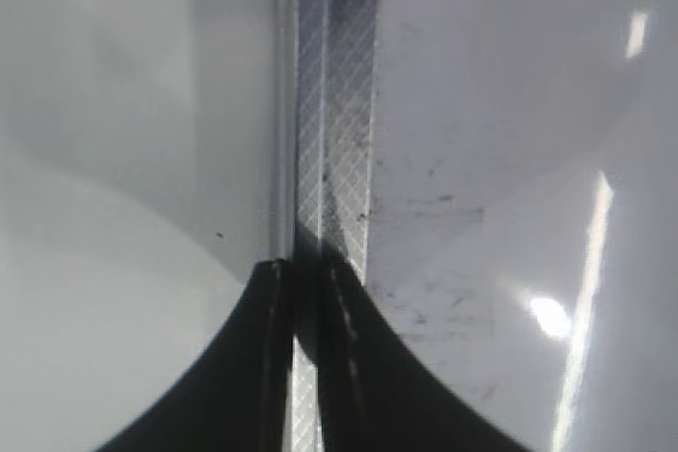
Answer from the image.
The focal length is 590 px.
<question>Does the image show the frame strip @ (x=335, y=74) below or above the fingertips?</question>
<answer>above</answer>
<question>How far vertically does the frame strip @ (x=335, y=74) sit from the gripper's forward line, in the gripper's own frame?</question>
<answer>up by 50 millimetres</answer>
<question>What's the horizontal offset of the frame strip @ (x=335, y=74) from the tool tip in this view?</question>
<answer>right by 5 millimetres</answer>
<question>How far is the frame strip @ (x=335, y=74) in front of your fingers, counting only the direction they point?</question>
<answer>approximately 9 millimetres</answer>
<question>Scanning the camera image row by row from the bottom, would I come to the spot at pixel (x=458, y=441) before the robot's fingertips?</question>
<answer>yes</answer>
